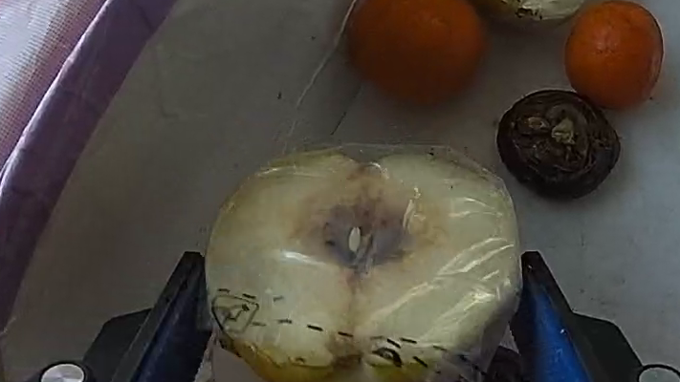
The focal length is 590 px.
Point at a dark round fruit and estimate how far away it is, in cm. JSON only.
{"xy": [556, 137], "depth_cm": 18.0}
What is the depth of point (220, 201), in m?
0.16
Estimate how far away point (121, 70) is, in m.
0.11
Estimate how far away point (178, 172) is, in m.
0.14
